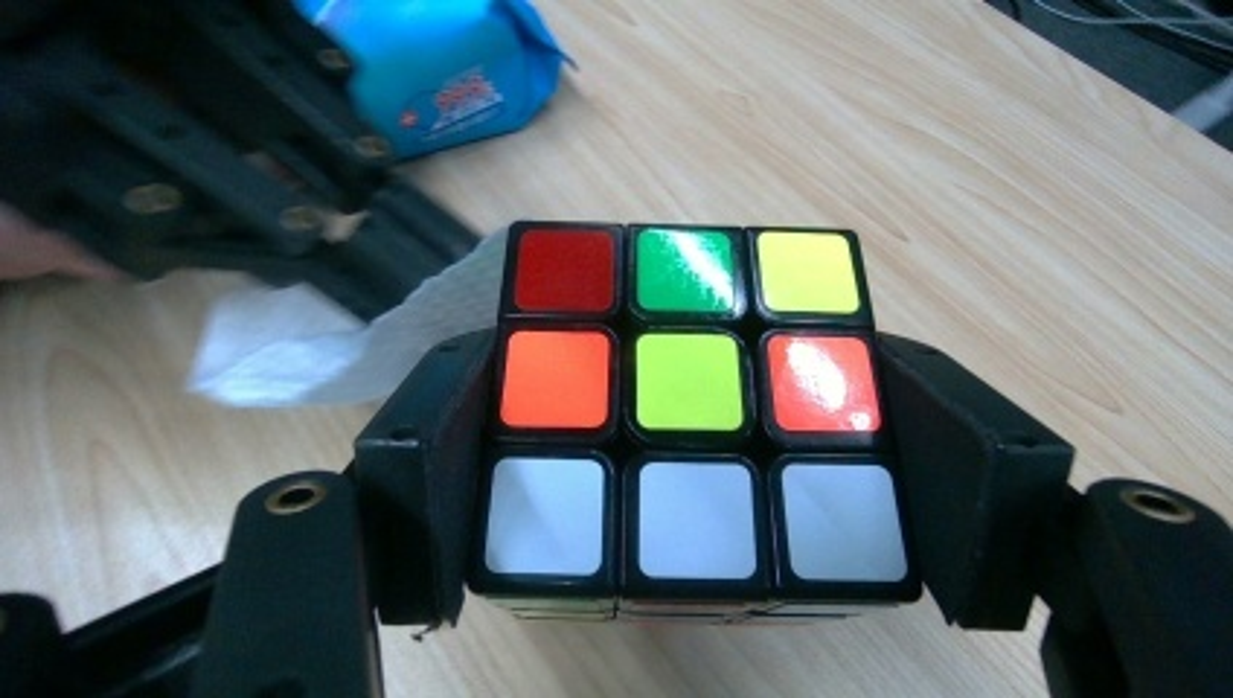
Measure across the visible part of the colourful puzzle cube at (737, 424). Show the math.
True span ≈ 4.9 cm
Edge pixels: (493, 419), (888, 428)
Span in pixels = sqrt((888 - 493)^2 + (428 - 419)^2) = 395 px
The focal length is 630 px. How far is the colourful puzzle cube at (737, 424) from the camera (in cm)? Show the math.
Depth = focal length * true span / span in pixels = 630 * 4.9 / 395 = 7.8 cm
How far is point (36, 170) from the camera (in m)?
0.10
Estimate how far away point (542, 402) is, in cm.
7.8
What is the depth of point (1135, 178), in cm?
29.8
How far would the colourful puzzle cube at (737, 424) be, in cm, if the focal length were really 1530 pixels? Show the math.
Depth = focal length * true span / span in pixels = 1530 * 4.9 / 395 = 19.0 cm
